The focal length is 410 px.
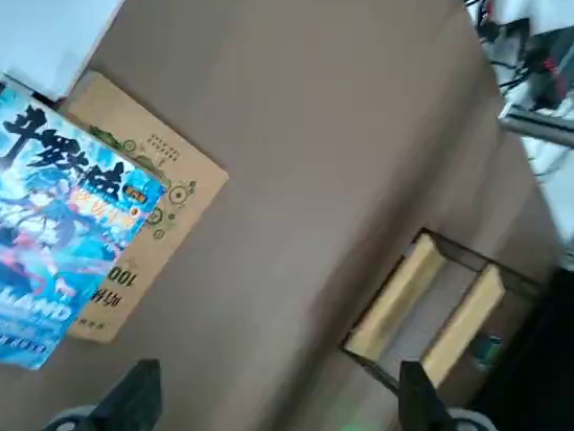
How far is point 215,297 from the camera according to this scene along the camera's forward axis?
1.769 ft

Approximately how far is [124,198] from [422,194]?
0.568m

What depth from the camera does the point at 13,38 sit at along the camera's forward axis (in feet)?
1.029

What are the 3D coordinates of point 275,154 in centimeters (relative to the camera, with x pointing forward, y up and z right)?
(51.0, 7.6, -1.4)

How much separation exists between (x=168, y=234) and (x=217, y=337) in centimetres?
20.0

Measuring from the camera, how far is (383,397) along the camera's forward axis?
1.053 metres

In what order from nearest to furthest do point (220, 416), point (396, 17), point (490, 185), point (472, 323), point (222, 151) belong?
point (222, 151) → point (396, 17) → point (220, 416) → point (472, 323) → point (490, 185)

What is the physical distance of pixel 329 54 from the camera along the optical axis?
1.647 ft

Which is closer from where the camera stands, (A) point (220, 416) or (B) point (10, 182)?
(B) point (10, 182)

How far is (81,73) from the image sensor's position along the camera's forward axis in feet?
1.141

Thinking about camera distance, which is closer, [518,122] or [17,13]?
[17,13]

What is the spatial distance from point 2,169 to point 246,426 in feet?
1.912

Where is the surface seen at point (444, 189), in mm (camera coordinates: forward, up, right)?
(814, 52, 321)

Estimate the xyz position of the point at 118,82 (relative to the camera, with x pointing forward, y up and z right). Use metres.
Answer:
(0.370, 0.118, -0.149)

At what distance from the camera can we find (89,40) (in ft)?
1.122

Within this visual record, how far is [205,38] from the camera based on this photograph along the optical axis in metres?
0.402

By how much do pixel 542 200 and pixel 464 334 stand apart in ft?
2.281

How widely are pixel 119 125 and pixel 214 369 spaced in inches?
15.11

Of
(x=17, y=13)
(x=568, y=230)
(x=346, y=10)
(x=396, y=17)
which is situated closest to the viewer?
(x=17, y=13)

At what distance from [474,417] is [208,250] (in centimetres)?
43.1

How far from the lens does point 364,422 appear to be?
3.432 feet

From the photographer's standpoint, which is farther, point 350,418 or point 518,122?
point 350,418

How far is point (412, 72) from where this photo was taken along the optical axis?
0.611 m
